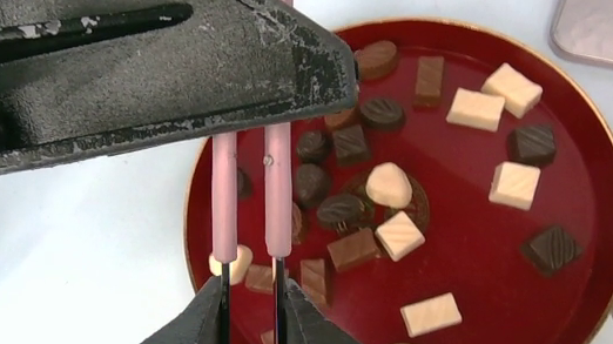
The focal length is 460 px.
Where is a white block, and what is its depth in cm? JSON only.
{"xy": [516, 180], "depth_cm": 30.8}
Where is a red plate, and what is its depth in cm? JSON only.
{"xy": [526, 319], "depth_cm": 29.9}
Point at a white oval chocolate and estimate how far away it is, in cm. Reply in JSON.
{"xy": [247, 256], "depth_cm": 35.9}
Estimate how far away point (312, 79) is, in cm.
8.9
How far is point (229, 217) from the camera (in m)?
0.113
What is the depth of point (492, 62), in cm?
34.0
